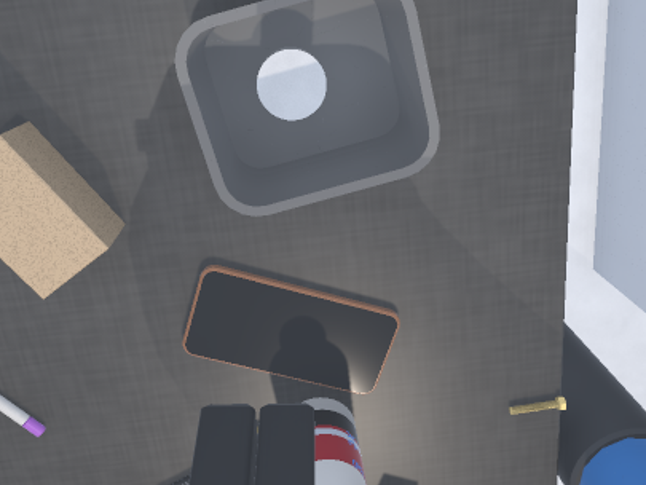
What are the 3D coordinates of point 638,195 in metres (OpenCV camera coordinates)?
(0.472, -0.070, 0.954)

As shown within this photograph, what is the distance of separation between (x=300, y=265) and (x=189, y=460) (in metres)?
0.179

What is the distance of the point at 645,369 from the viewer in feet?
3.989

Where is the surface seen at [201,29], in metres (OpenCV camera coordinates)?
(-0.057, -0.100, 0.299)

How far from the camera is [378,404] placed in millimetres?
481

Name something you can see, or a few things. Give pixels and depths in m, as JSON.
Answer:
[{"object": "cap", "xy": [291, 83], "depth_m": 0.370}, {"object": "bolt", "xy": [539, 406], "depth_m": 0.484}, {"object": "bin", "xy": [354, 115], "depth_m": 0.401}, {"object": "phone", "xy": [289, 331], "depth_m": 0.445}, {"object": "bottle", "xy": [337, 484], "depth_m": 0.396}, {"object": "box", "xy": [31, 208], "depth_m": 0.364}]

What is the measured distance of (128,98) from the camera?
0.391 metres

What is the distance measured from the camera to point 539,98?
16.09 inches

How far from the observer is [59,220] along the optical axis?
0.367 meters

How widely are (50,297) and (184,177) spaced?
12.6cm

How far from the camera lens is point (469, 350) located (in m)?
0.470

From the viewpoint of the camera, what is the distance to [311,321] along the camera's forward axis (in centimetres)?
44.4

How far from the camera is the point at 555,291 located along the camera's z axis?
18.03 inches
